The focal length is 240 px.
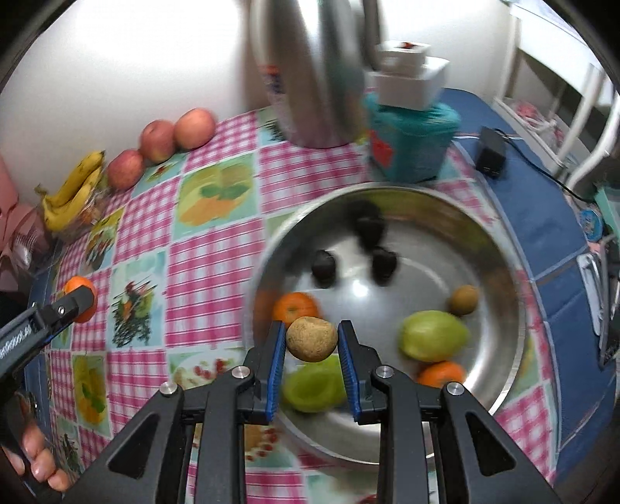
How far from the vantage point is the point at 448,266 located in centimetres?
19.2

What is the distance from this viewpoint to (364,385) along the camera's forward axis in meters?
0.069

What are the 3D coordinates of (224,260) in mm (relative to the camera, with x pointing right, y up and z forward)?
(-87, 6, 233)

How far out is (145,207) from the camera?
0.953 feet

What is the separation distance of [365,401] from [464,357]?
0.496 feet

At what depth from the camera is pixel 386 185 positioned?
0.650ft

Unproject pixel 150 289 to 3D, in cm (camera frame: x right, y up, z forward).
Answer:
(-18.8, -2.7, 23.6)

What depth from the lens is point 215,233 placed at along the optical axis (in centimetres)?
24.9

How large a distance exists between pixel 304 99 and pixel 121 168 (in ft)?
1.091

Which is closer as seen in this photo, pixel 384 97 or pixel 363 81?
pixel 384 97

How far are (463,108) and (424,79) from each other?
0.951ft

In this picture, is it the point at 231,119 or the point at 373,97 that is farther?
the point at 231,119

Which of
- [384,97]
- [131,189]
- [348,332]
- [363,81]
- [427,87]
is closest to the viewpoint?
[348,332]

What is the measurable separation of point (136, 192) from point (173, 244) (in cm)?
18.3

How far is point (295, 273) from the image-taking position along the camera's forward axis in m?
0.207

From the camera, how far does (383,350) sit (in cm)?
17.7

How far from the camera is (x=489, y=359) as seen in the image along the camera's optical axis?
14.7cm
